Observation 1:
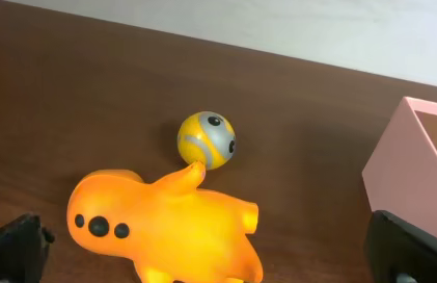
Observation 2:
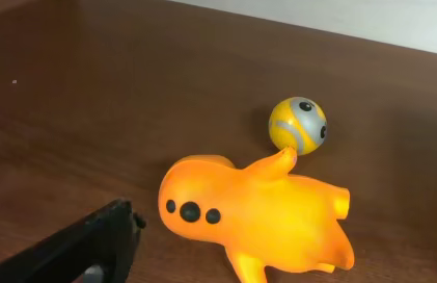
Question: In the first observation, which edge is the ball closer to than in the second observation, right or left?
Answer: Left.

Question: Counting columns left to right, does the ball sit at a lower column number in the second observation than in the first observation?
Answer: No.

